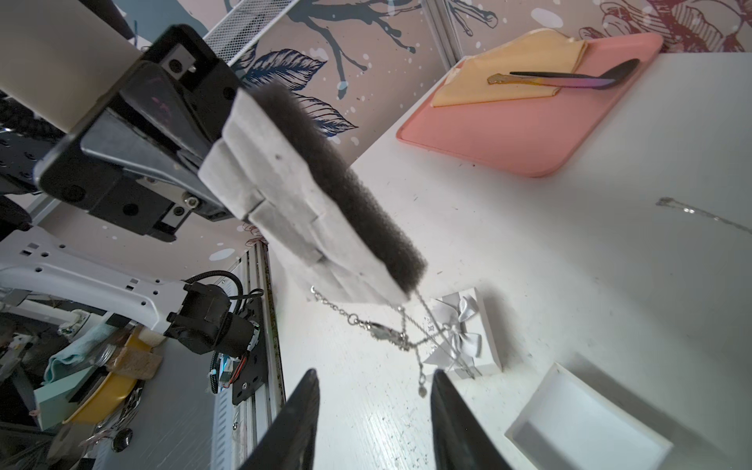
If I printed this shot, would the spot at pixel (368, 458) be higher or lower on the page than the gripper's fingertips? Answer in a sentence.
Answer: The spot at pixel (368, 458) is lower in the shot.
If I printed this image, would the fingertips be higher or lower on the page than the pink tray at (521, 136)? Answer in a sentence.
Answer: In the image, the fingertips appear lower than the pink tray at (521, 136).
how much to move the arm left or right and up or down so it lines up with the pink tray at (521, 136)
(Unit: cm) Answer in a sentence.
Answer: For the TCP to aim directly at the pink tray, the required in-plane correction is 22.9 centimetres right and 2.8 centimetres up.
